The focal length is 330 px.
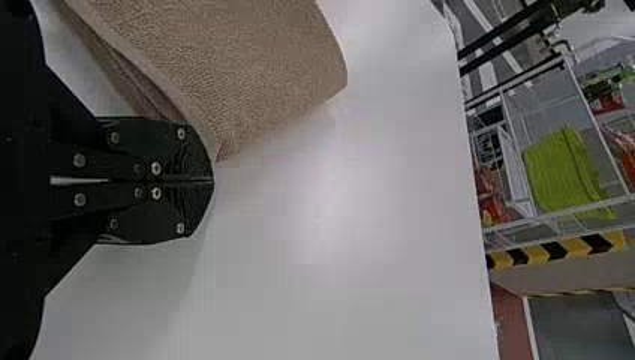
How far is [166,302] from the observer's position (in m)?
0.17

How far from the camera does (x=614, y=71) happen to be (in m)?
1.33

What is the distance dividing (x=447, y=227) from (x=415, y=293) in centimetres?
12.1

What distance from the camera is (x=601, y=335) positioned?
3.52 m

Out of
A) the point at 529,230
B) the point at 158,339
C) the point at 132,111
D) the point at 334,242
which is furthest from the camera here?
the point at 529,230

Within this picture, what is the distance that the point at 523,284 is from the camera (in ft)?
7.43

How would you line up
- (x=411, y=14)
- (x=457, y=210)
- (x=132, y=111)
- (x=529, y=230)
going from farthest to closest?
1. (x=529, y=230)
2. (x=411, y=14)
3. (x=457, y=210)
4. (x=132, y=111)

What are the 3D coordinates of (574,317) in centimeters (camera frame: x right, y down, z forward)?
(249.2, 137.1, 318.8)

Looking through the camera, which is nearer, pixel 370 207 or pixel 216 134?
pixel 216 134

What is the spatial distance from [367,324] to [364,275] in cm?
3.9

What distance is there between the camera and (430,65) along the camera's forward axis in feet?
1.84

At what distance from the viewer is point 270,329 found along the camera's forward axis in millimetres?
206

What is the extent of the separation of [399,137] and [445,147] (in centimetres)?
12.1

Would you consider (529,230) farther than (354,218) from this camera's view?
Yes

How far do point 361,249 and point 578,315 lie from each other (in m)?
4.17

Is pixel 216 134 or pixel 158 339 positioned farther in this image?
pixel 216 134

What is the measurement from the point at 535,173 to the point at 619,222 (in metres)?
0.34

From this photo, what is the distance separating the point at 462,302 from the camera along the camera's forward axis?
36.8cm

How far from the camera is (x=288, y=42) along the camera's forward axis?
268 millimetres

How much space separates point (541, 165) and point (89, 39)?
1554mm

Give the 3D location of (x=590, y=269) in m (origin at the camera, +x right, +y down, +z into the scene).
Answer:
(1.591, 0.537, 1.910)

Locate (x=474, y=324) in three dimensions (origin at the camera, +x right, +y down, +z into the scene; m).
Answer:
(0.173, 0.167, 0.369)

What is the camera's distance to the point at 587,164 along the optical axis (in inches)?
48.92
